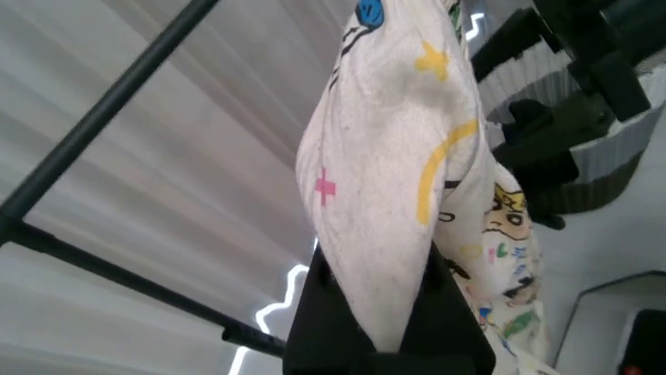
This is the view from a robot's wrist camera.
Query: At what distance from the camera does the surface at (284,74) appear?
Result: 116.4 cm
Query: How much distance separates the camera from the surface at (24,144)?
Result: 80.3 cm
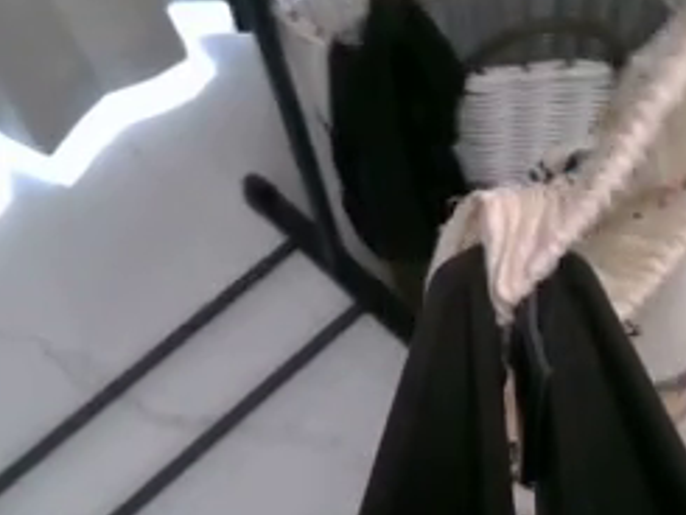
Query: At what distance from the camera does the surface at (261,85) appear?
Result: 145.7 cm
Query: How much distance separates the camera from the surface at (23,471)?
Result: 115.3 cm
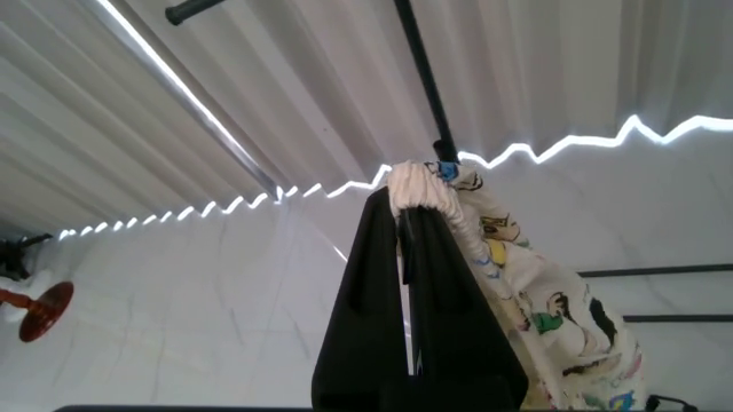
Query: At what distance from the camera does the surface at (657,54) appear?
Result: 106.4 cm
Query: How much distance separates the camera from the surface at (165,50)?
Result: 129.7 cm
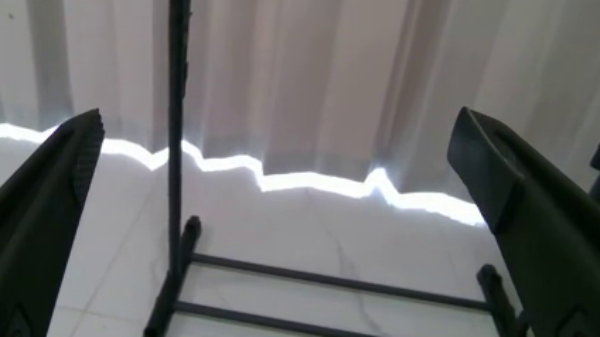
Query: At what distance from the camera does the surface at (221,16) appear?
Result: 120.2 cm
Query: How much distance separates the camera from the surface at (272,217)?
Result: 125.6 cm
